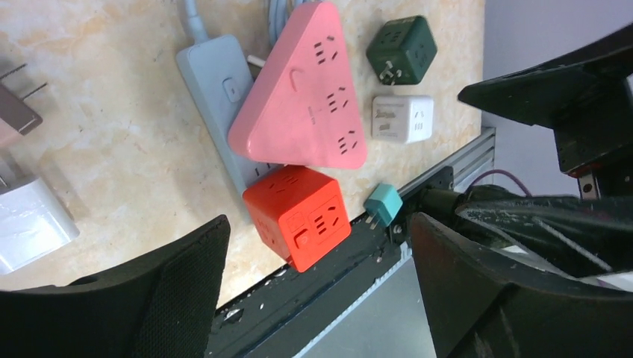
Operator: If the aim is to nudge the grey strip seen at (216,89) so it ends up further from the teal plug, should the gripper contact the grey strip seen at (216,89) on its right or left side from the camera's perspective?
A: left
B: right
Robot: B
Operator: If the camera photo were rotated 180 degrees, which side of the green cube seen at (403,48) would the grey strip seen at (216,89) appear on: right or left?
A: left
B: right
Robot: B
Operator: Which side of the pink strip seen at (302,97), right or left in the image, would need padding to protect it from a sideways knock against the white cube seen at (403,118)?
A: left
B: right
Robot: B
Operator: Suppose the image is rotated 180 degrees. Which of the pink strip seen at (302,97) or the teal plug would end up nearer the bottom edge?
A: the teal plug
B: the pink strip
Robot: B
Operator: An instruction says 'move ___ from the green cube seen at (403,48) to reach the red cube seen at (298,212)' in the camera's view. Which word would make it wrong, left or right?
A: right
B: left
Robot: A
Operator: Pulling a string tight with the red cube seen at (298,212) as the anchor and the white cube seen at (403,118) as the far end, which way does it stretch in the image, right or left?
A: right
B: left
Robot: A
